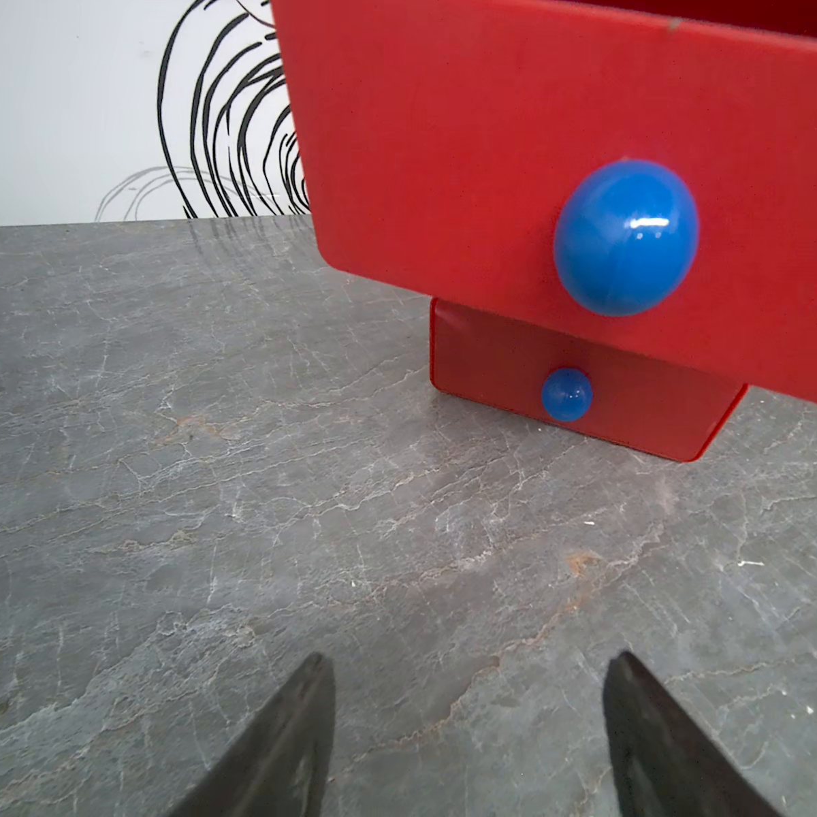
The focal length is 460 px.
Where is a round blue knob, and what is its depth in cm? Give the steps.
Location: (628, 225)
Opposite edges: (577, 188), (676, 287)
Size in pixels = √((676 − 577)² + (287 − 188)²) = 140 px
Actual size ≈ 2.9 cm
Depth = focal length × actual size ÷ size in pixels = 460 × 2.9 ÷ 140 = 9.5 cm
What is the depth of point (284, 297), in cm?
39.7
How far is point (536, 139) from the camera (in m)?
0.109
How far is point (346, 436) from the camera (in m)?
0.299
